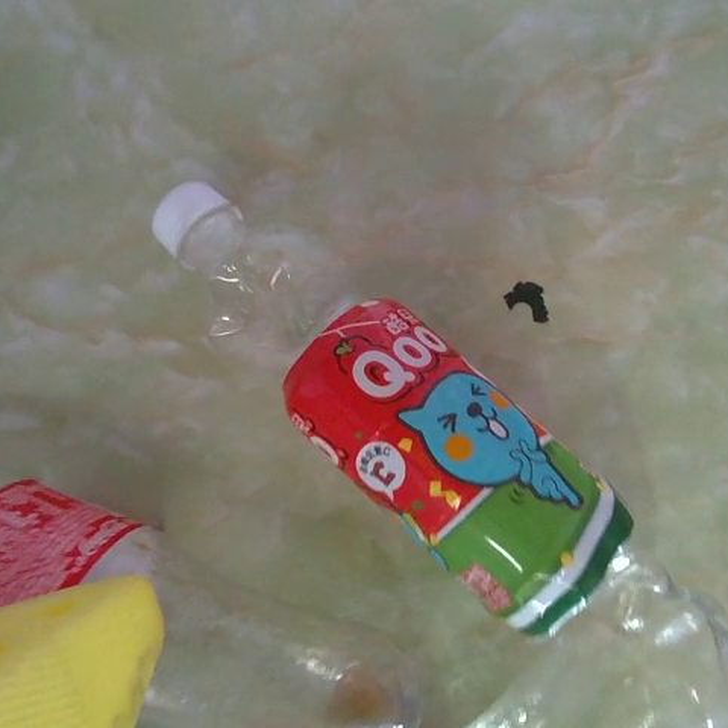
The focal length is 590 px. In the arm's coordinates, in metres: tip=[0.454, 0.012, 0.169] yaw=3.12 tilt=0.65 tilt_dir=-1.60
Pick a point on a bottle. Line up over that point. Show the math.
Bottle: pixel (504, 507)
Where the gripper would land: (447, 544)
Error right in the image ≈ 0.019 m
Error up in the image ≈ 0.011 m
Image right, in the arm's axes = (cos(yaw), sin(yaw)) = (cos(3.12), sin(3.12)) = (-1.000, 0.022)
Image up, in the arm's axes = (-sin(yaw), cos(yaw)) = (-0.022, -1.000)
Move = error right * image right + error up * image up = 0.019 * (-1.000, 0.022) + 0.011 * (-0.022, -1.000) = (-0.019, -0.011) m
Goal = tip + move = (0.454, 0.012) + (-0.019, -0.011) = (0.435, 0.001) m
Length of the move = sqrt((-0.019)^2 + (-0.011)^2) = 0.022 m
Lined up already (within 0.02 m)? 0.022 >= 0.02, so no
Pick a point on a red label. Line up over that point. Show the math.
Red label: pixel (360, 387)
Where the gripper would land: (447, 544)
Error right in the image ≈ -0.027 m
Error up in the image ≈ 0.050 m
Image right, in the arm's axes = (cos(yaw), sin(yaw)) = (cos(3.12), sin(3.12)) = (-1.000, 0.022)
Image up, in the arm's axes = (-sin(yaw), cos(yaw)) = (-0.022, -1.000)
Move = error right * image right + error up * image up = -0.027 * (-1.000, 0.022) + 0.050 * (-0.022, -1.000) = (0.026, -0.051) m
Goal = tip + move = (0.454, 0.012) + (0.026, -0.051) = (0.480, -0.039) m
Length of the move = sqrt(0.026^2 + (-0.051)^2) = 0.057 m
Lined up already (within 0.02 m)? 0.057 >= 0.02, so no
